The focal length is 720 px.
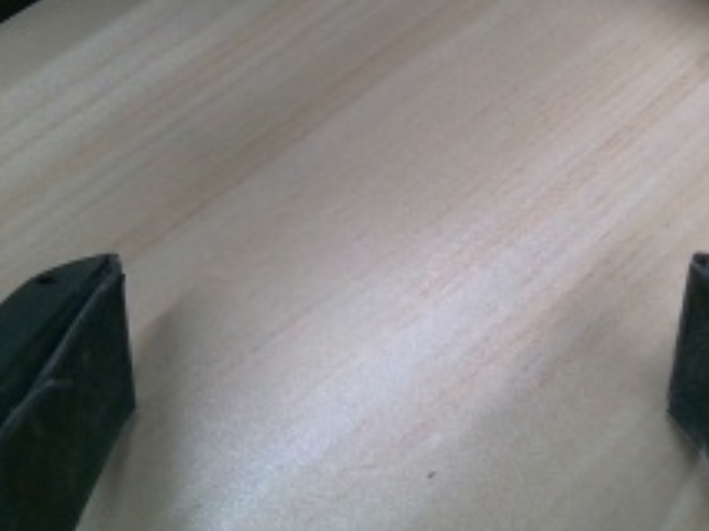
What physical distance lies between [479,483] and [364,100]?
6.9 centimetres

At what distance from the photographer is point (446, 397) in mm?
104

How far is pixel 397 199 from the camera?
0.393ft

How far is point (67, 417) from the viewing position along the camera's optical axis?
0.07 m

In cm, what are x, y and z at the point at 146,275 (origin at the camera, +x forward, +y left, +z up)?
(11.2, 3.3, -0.2)

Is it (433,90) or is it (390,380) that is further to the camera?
(433,90)

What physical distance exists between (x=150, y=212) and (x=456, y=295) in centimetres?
5.2

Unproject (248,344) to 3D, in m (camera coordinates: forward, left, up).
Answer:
(0.107, 0.016, -0.012)

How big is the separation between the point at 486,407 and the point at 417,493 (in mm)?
16

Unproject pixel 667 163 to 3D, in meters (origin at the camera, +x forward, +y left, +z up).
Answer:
(0.124, -0.054, 0.018)

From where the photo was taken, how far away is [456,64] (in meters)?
0.13

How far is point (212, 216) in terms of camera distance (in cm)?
11.7

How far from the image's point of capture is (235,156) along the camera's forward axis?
0.12 meters

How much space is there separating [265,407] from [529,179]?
0.06 metres

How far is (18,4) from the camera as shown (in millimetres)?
135

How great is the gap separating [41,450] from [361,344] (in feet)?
0.17

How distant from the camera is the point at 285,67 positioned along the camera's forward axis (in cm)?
13.2

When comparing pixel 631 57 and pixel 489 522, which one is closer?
pixel 489 522

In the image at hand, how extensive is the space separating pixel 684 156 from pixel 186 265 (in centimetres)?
8.7

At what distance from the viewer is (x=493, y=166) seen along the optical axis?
123 mm

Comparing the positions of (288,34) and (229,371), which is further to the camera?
(288,34)
